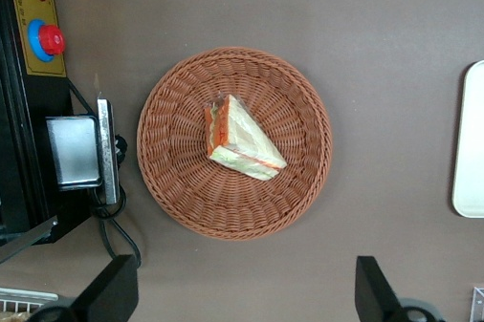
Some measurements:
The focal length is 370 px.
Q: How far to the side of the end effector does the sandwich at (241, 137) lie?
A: 1.3 inches left.
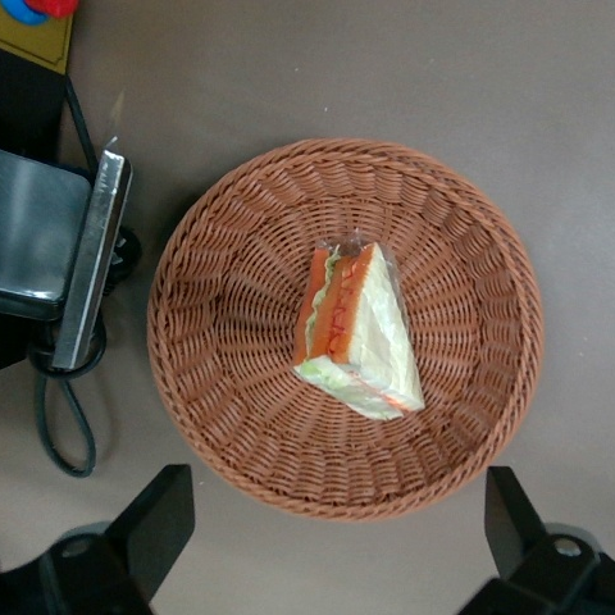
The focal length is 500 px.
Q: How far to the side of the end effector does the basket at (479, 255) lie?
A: 3.5 inches right.
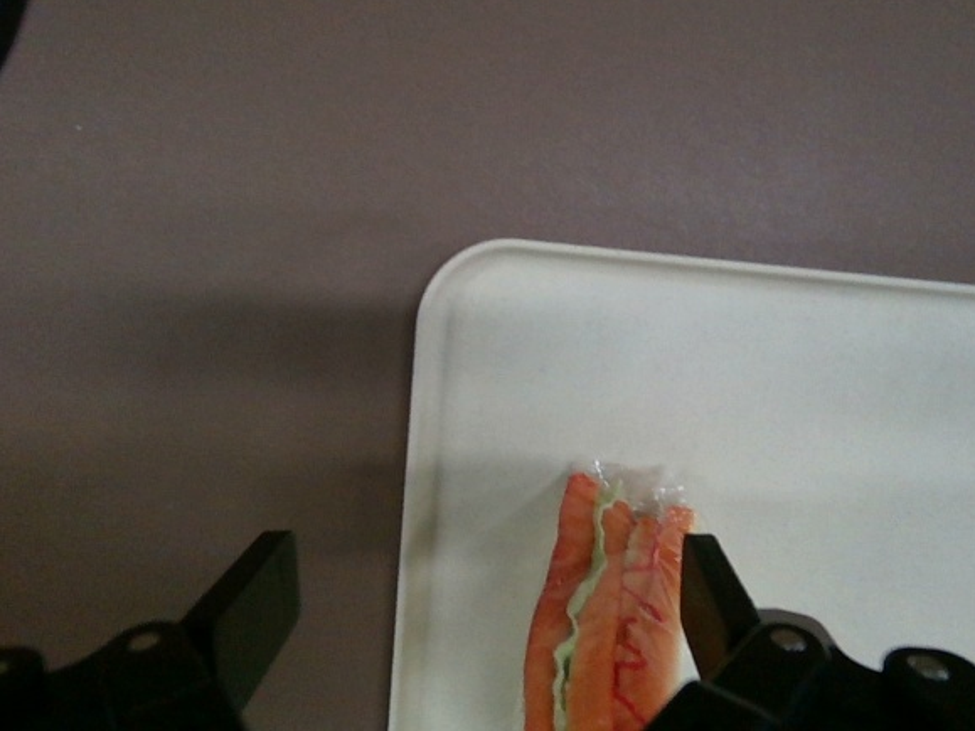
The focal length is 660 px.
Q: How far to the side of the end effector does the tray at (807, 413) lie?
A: 4.6 inches right.
